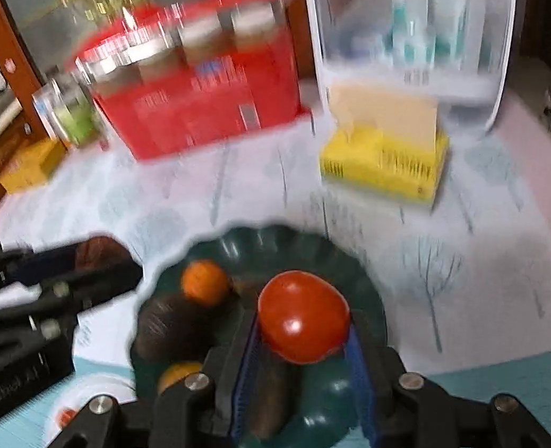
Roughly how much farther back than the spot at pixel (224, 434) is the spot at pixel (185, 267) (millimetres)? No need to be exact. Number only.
265
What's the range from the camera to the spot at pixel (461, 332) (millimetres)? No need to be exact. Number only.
246
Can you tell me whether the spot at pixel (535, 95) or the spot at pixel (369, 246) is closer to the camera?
spot at pixel (369, 246)
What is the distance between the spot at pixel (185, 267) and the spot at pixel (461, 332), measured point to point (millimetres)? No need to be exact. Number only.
279
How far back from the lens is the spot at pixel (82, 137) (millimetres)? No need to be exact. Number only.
579
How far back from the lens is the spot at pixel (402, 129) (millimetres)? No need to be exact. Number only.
327
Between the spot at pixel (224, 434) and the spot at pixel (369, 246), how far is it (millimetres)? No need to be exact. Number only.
283
